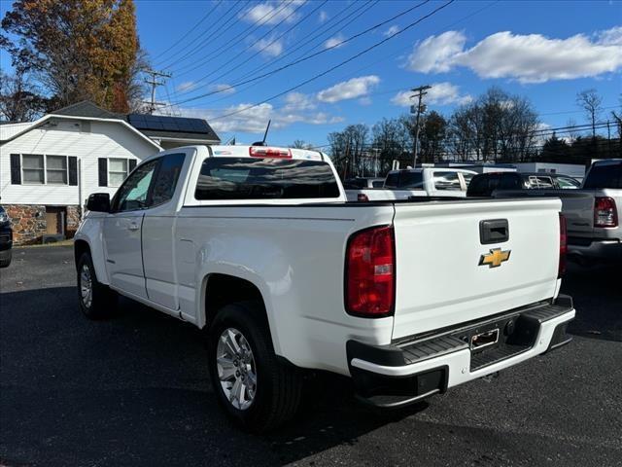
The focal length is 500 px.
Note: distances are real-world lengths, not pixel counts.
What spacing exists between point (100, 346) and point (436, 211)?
4.02 meters

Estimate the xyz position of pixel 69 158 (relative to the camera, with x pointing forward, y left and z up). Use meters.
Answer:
(23.27, 11.32, 3.53)

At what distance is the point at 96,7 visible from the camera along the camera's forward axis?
129ft

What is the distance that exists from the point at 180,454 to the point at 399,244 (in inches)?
75.0

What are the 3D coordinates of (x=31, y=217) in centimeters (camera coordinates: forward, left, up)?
(2302, 1296, 74)

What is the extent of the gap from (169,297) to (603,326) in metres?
4.82

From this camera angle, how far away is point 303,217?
270cm

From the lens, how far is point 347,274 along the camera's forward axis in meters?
2.47

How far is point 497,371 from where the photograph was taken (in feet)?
9.29

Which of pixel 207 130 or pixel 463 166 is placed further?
pixel 463 166

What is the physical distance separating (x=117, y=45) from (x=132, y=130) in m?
20.5

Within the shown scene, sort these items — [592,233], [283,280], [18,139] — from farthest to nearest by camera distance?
[18,139], [592,233], [283,280]

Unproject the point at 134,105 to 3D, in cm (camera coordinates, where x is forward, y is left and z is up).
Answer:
(5056, 1797, 1302)

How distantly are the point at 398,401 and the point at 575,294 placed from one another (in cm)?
592

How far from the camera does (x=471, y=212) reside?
2.78m

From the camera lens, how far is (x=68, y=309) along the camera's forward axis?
6.74 meters

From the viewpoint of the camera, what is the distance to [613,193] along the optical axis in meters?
6.75

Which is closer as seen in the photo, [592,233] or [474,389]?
[474,389]

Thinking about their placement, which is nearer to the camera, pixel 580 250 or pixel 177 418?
pixel 177 418

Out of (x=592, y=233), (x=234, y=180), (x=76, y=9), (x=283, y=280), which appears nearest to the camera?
(x=283, y=280)

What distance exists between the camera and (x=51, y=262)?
1211cm

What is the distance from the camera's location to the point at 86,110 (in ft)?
78.8

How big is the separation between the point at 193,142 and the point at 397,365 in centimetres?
2670
